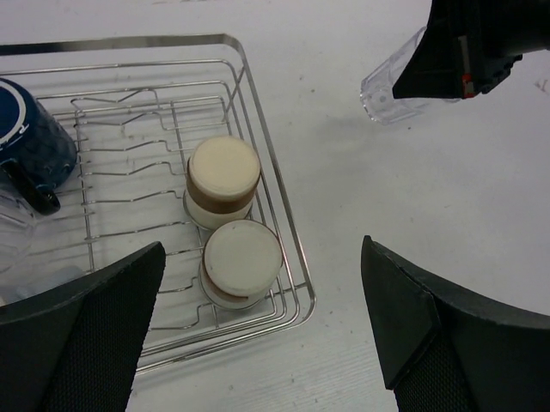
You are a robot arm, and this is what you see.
Relative to the dish rack at column 136, row 115, is the gripper on the right or the left in this photo? Answer: right
the move from the dark blue mug at column 37, row 149 to the dish rack at column 136, row 115 in camera left/right, up/down, forward/back? [mm] Answer: right by 33 millimetres, up by 67 millimetres, forward by 130 millimetres
